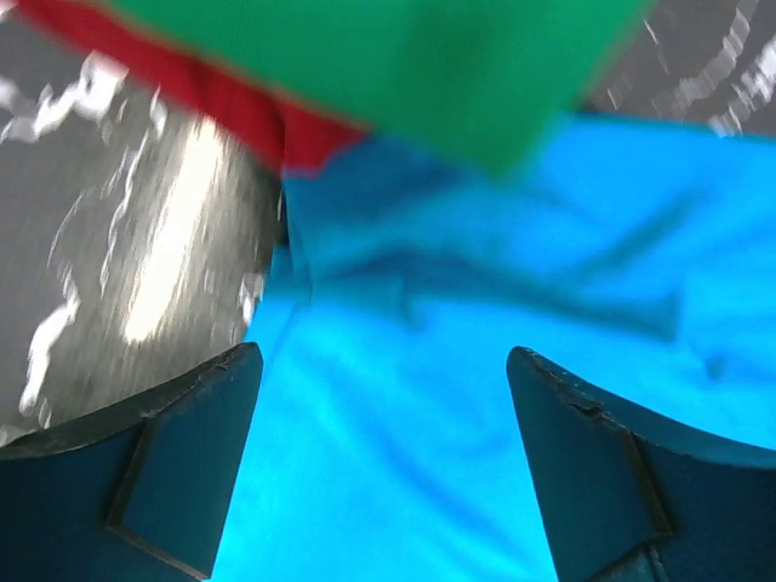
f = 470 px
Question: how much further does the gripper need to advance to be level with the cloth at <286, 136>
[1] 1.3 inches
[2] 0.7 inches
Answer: 1

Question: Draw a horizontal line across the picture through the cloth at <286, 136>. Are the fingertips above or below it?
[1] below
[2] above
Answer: 1

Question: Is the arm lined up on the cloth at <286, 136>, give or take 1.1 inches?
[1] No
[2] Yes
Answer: 1

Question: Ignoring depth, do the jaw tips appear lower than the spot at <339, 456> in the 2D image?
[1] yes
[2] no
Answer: 2

